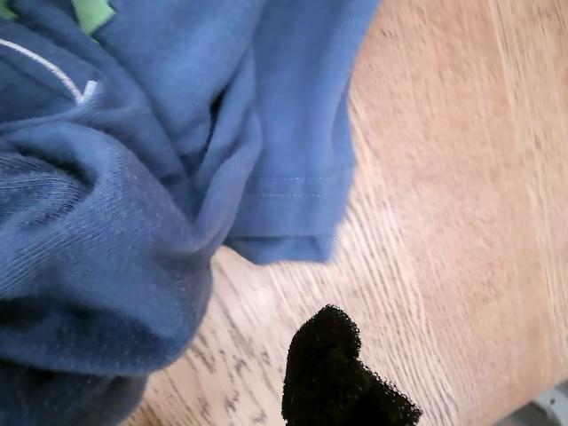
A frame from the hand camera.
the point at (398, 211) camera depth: 16 cm
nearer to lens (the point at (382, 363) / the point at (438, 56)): the point at (438, 56)
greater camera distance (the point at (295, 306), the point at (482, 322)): the point at (482, 322)
